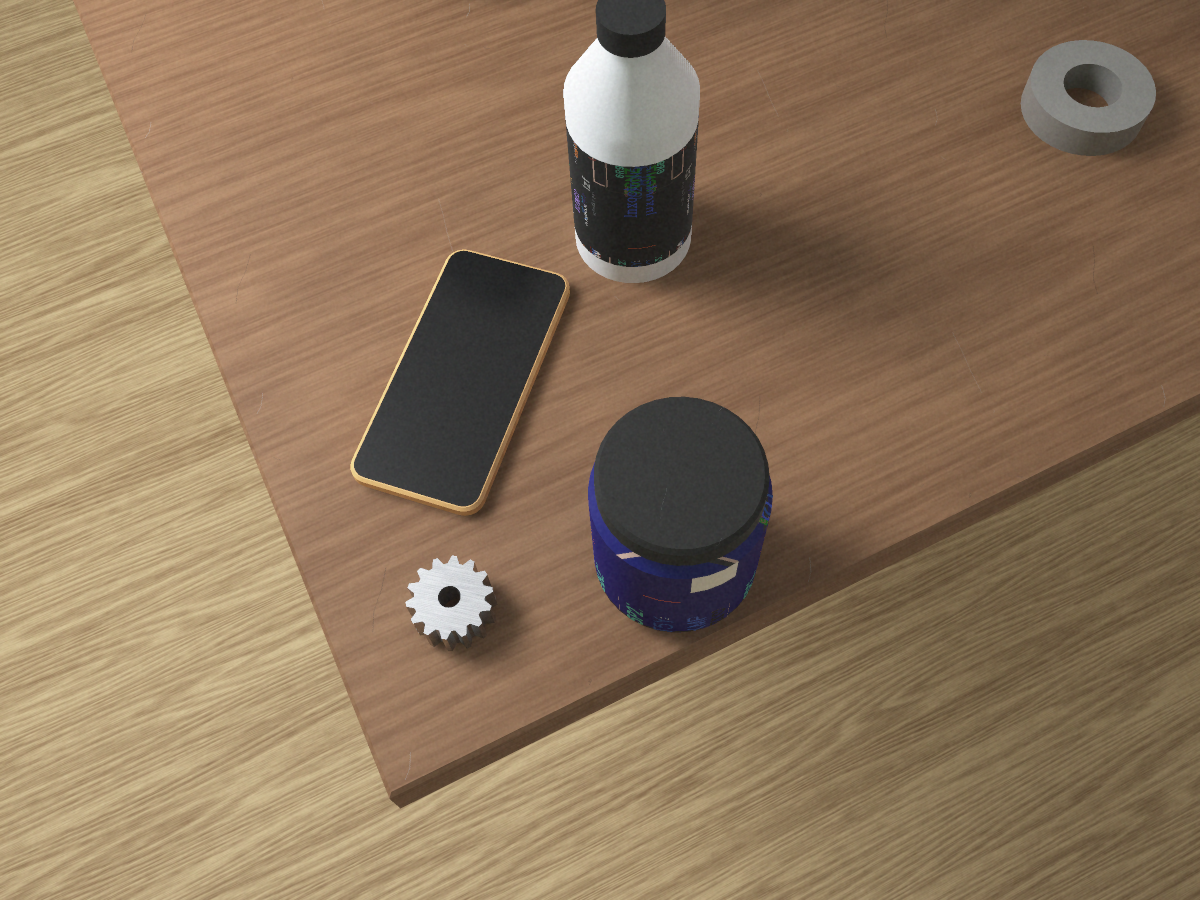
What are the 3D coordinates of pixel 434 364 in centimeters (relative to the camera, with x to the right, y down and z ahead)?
(-8.5, -4.4, 59.5)

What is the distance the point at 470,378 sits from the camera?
23.25 inches

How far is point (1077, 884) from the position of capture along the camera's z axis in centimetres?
115.0

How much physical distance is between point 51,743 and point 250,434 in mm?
837

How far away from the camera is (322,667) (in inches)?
50.08

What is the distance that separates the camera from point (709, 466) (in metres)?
0.466

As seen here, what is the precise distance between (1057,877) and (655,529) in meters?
0.910

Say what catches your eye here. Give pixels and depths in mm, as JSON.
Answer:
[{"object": "phone", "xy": [461, 382], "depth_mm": 590}, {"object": "bottle", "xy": [632, 144], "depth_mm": 524}]

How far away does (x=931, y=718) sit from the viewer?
1.226 m

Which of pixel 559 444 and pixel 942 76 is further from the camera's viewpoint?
pixel 942 76

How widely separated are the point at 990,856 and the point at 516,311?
33.60 inches

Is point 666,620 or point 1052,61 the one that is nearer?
point 666,620

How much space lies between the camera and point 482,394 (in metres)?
0.586

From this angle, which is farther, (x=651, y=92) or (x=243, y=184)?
(x=243, y=184)

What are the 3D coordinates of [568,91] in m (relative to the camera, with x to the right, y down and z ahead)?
(-0.014, -0.164, 0.534)

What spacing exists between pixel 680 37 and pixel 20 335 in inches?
43.61

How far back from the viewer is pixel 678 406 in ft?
1.570

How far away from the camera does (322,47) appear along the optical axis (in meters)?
0.706
